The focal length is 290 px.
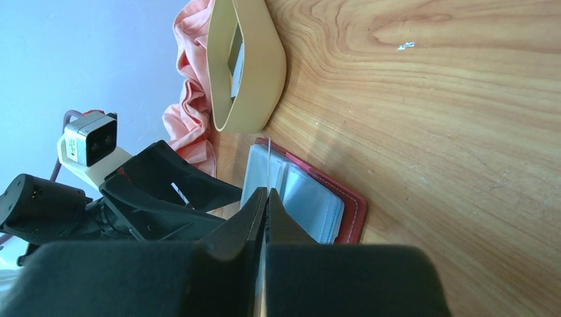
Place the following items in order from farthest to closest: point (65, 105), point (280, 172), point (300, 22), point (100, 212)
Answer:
point (65, 105) → point (100, 212) → point (300, 22) → point (280, 172)

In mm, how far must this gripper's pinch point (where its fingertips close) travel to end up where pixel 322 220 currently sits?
38

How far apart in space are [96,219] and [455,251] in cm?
33.3

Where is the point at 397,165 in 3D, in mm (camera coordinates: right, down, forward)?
(58, 4, 138)

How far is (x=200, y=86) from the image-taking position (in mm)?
470

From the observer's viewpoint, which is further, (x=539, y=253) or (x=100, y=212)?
(x=100, y=212)

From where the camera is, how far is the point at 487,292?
0.099m

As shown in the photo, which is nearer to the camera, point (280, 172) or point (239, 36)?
point (280, 172)

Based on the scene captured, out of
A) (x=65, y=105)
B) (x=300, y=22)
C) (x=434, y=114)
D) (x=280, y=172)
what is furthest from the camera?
(x=65, y=105)

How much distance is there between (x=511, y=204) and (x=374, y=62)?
0.316 feet

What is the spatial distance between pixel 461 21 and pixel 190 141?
38.8cm

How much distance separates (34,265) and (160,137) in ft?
2.490

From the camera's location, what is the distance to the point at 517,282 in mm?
92

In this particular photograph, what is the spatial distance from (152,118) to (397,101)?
2.245 ft

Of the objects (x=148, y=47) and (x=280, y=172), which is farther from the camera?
(x=148, y=47)

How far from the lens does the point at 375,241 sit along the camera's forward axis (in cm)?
14.7

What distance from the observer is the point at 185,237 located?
27.6 cm

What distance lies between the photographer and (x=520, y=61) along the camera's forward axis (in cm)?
9.6

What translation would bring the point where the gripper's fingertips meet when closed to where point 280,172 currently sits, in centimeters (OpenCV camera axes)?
(0.8, -0.8, 6.6)

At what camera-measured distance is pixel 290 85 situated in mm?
247

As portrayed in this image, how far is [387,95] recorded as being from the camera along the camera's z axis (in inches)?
5.82

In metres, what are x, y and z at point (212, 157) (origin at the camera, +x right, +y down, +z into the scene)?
(-0.105, 0.001, 0.455)

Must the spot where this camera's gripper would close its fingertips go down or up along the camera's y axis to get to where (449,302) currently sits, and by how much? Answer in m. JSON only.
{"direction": "down", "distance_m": 0.038}

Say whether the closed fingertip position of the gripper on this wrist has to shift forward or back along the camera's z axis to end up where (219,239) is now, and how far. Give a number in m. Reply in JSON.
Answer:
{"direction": "back", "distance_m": 0.069}

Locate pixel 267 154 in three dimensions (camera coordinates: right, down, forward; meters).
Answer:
(-0.009, -0.002, 0.241)

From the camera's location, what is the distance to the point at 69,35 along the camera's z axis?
58.6 centimetres

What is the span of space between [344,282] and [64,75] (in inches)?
30.26
